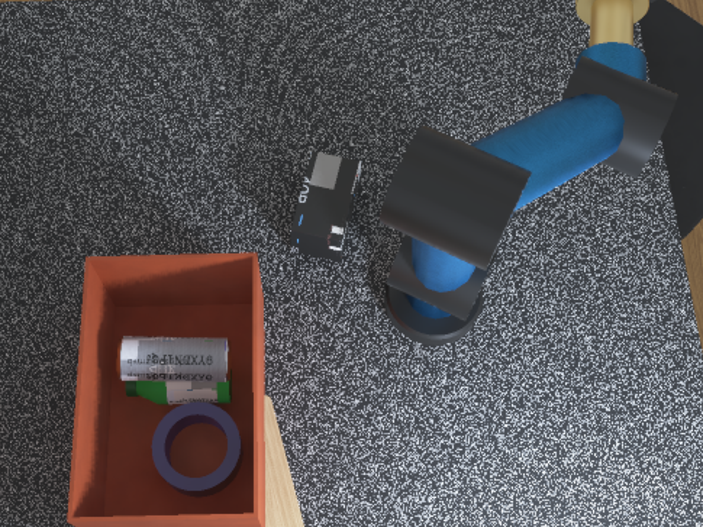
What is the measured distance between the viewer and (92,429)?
1141mm

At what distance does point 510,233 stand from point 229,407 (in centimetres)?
44.4

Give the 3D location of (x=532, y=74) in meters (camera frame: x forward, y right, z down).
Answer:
(1.453, 0.262, -0.275)

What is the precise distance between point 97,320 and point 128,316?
0.363 ft

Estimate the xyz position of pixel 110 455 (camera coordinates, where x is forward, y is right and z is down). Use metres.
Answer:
(1.226, -0.299, 0.239)

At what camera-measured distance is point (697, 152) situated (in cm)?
185.3

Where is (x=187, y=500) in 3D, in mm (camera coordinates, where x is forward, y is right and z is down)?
(1210, -200, 289)

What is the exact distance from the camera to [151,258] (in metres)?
1.146

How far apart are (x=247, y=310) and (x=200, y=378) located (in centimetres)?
15.0

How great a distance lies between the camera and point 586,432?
4.142 feet

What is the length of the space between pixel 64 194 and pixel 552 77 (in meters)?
0.718

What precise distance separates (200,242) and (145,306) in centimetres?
11.5

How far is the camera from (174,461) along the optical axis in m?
1.227

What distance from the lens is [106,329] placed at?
4.049 feet

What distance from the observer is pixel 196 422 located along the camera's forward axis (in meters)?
1.238

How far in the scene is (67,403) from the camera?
1252 mm

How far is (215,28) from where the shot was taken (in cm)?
146.7
